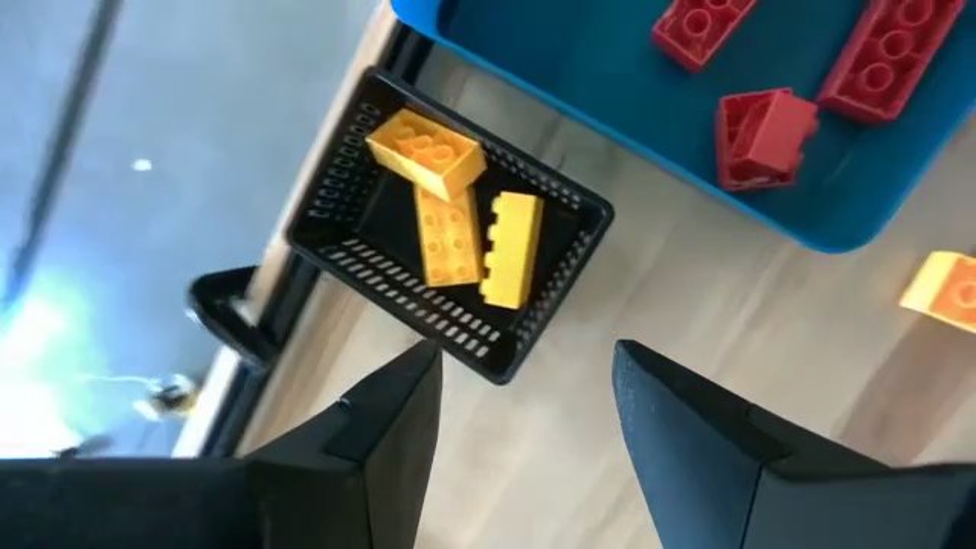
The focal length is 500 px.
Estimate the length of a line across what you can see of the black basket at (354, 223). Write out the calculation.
True size ≈ 11.2 cm
Opposite edges: (387, 311), (495, 136)
Apparent size = √((495 - 387)² + (311 - 136)²) = 206 px
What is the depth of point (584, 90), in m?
0.290
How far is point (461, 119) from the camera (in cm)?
26.0
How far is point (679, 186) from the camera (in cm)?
28.7
